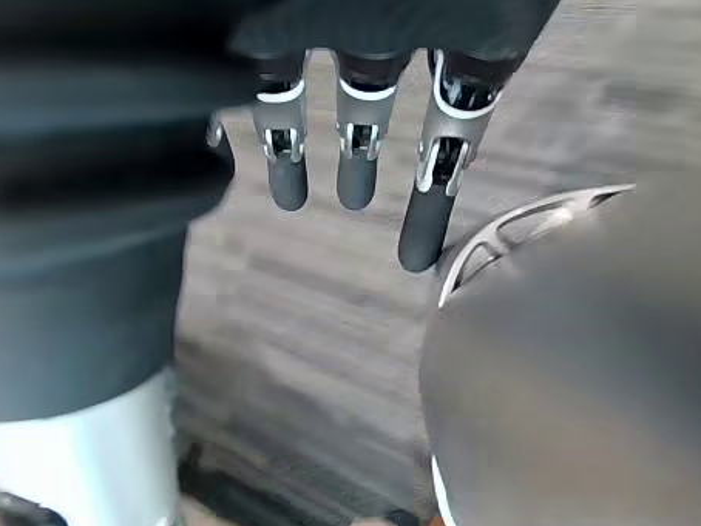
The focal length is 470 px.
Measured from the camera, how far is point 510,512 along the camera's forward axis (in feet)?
0.342

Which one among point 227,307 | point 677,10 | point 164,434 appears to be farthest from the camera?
point 227,307

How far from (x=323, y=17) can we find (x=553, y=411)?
0.299 feet

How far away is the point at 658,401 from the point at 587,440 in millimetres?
15

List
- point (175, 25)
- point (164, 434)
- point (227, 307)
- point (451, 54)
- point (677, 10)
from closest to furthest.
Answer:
point (175, 25) < point (164, 434) < point (451, 54) < point (677, 10) < point (227, 307)

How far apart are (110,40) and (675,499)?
110 mm

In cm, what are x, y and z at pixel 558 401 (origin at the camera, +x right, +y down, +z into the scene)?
(4.7, 3.1, 10.5)

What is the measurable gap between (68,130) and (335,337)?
750 millimetres

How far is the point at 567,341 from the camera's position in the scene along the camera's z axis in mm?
112

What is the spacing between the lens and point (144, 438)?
74 millimetres

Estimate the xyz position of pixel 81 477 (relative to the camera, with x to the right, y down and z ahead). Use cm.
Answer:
(-4.3, 3.4, 6.9)

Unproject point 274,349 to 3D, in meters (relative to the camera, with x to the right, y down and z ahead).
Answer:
(-0.141, 0.160, 0.841)

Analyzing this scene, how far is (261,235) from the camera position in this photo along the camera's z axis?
0.823 metres

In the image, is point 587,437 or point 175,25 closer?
point 175,25

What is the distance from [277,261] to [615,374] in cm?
73.9

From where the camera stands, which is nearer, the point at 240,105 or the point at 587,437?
the point at 240,105

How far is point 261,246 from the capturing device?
0.825m

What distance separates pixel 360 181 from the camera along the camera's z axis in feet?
0.575

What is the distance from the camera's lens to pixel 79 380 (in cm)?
6.4

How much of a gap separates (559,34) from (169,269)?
64.3 centimetres

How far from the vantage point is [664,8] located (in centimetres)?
55.0

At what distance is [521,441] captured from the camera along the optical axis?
107mm

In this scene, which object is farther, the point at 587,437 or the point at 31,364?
the point at 587,437
